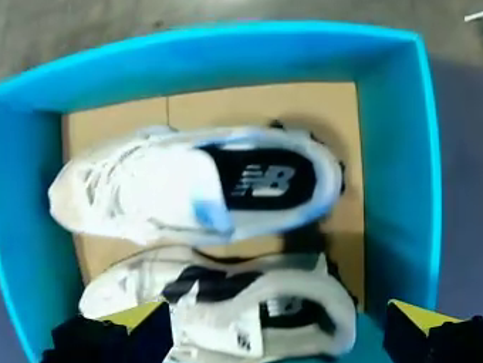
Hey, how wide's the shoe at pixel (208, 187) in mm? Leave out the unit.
85
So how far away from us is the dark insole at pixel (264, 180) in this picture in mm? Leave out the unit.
274
